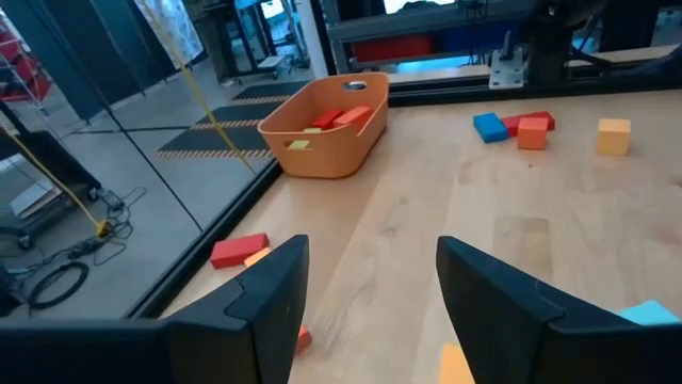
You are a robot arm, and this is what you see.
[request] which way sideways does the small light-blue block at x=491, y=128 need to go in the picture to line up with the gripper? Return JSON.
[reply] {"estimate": "left"}
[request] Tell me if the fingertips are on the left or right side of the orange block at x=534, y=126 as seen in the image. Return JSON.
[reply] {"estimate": "left"}
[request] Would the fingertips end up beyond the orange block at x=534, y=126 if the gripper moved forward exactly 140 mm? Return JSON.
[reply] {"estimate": false}
